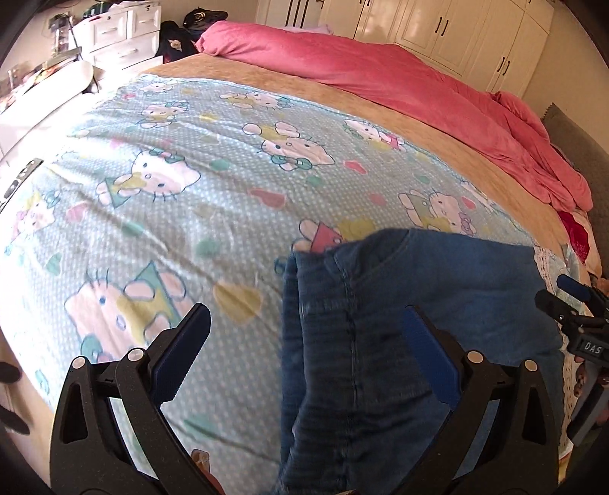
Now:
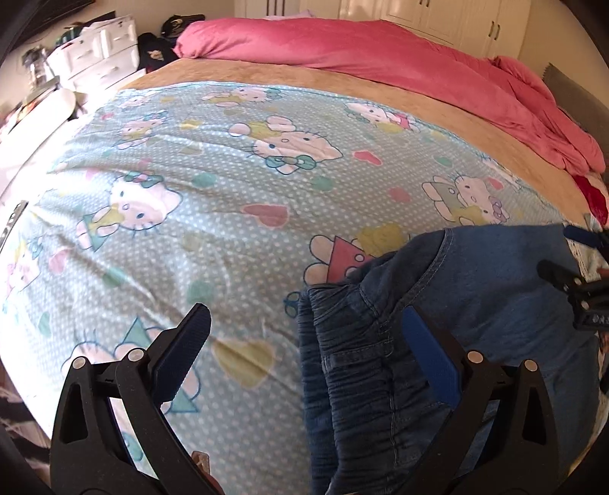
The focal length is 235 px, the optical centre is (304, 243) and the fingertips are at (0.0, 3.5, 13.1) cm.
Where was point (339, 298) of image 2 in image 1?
[318, 261]
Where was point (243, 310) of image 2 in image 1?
[242, 265]
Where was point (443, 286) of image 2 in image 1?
[403, 270]
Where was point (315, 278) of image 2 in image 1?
[300, 249]
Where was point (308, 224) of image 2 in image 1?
[299, 210]
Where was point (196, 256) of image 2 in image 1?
[207, 222]
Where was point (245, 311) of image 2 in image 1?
[243, 265]
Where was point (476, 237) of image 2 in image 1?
[439, 240]
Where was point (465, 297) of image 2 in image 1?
[424, 283]
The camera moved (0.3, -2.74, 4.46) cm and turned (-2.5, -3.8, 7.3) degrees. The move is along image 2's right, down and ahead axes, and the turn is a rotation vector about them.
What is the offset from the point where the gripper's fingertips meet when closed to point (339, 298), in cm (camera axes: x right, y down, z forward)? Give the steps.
Match in image 1: (318, 261)
Lens distortion: small
With the camera's turn undone = (318, 261) rotated by (2.5, 3.8, -7.3) degrees = (335, 248)
Parallax in y = 248 - 298 = -50 px
Pixels from centre = 248 - 243 = 5 px
Depth = (focal length * move down - pixels from centre * move ahead) / parallax = (235 * (-2.74) - 5 * 4.46) / (-50) = (-643.9 - 22.3) / (-50) = -666.2 / (-50) = 13.3 cm
Right of the camera = (x - centre x) * depth / focal length = (339 - 304) * 13.3 / 235 = 2.0 cm
Down from the camera = (y - centre y) * depth / focal length = (298 - 243) * 13.3 / 235 = 3.1 cm
From the fingertips = (right, down, depth) - fingertips = (2.0, 3.1, 13.3) - (0.0, 3.5, 13.1) = (2.0, -0.4, 0.2) cm
Is that point where the fingertips would close? maybe
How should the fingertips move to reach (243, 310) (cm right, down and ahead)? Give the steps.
Match in image 1: (242, 265)
Lens distortion: small
With the camera's turn undone = (242, 265) rotated by (2.5, 3.8, -7.3) degrees = (261, 261)
Parallax in y = 261 - 310 = -49 px
Pixels from centre = 261 - 243 = 18 px
Depth = (focal length * move down - pixels from centre * move ahead) / parallax = (235 * (-2.74) - 18 * 4.46) / (-49) = (-643.9 - 80.28) / (-49) = -724.18 / (-49) = 14.8 cm
Right of the camera: about -4.1 cm
Down from the camera: about 4.5 cm
From the fingertips = (right, down, depth) - fingertips = (-4.1, 4.5, 14.8) - (0.0, 3.5, 13.1) = (-4.1, 1.0, 1.7) cm
Is that point where the fingertips would close? maybe
